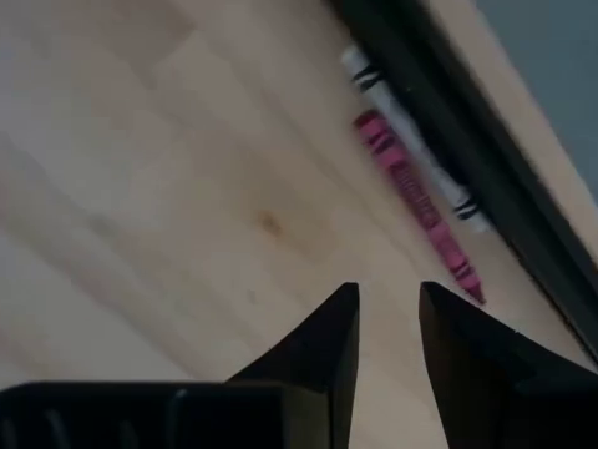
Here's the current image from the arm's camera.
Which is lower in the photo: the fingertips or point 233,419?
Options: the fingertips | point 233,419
point 233,419
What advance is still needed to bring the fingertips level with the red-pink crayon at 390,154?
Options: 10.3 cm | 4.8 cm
4.8 cm
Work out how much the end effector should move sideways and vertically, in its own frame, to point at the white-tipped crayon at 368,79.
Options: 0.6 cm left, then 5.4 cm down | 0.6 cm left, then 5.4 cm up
0.6 cm left, then 5.4 cm up
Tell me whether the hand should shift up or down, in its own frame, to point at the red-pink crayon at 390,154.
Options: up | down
up
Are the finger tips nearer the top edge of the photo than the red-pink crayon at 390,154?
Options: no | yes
no
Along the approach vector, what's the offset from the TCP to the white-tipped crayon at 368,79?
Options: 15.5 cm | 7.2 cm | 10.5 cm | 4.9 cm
4.9 cm
